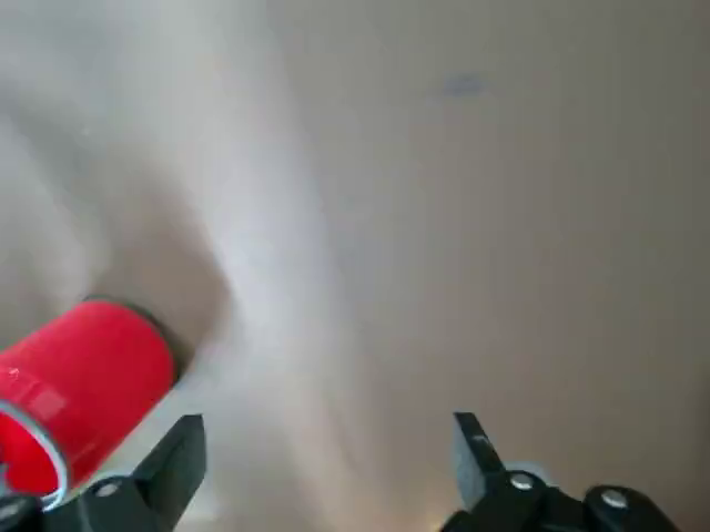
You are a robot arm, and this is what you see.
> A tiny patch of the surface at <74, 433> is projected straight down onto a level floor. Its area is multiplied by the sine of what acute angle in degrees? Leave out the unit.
5
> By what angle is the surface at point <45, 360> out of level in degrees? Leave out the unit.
90
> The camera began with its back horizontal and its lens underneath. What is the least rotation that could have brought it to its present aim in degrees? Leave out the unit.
25
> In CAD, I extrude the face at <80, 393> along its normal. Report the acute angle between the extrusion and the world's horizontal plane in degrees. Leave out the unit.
0
